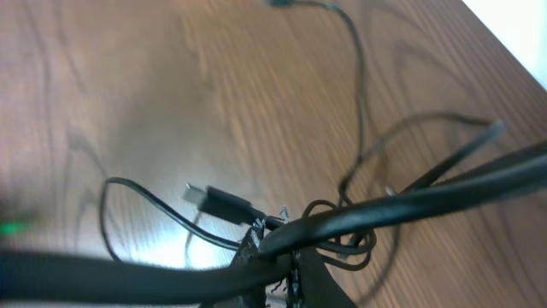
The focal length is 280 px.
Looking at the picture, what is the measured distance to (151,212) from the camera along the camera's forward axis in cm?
35.9

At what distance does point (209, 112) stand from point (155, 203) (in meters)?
0.140

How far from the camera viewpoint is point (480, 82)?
1.068 feet

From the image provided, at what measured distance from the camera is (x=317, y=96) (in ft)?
1.176

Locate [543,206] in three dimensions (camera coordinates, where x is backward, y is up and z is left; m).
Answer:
(-0.282, -0.056, -0.280)

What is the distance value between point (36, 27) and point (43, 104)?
0.530 ft

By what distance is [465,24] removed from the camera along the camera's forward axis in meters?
0.348

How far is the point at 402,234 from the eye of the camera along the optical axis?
299 millimetres

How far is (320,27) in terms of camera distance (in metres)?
0.384

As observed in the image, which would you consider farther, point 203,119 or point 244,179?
point 203,119

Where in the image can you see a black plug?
(217,202)

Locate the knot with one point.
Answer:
[343,241]

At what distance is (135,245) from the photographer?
0.351 meters

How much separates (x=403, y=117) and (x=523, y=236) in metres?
0.169

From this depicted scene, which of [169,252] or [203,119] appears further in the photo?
[203,119]

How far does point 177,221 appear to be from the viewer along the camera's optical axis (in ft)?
1.146

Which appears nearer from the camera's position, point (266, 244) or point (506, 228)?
point (266, 244)

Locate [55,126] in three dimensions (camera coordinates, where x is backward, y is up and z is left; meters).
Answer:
(-0.424, 0.039, 0.333)

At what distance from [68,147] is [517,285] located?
57.5cm
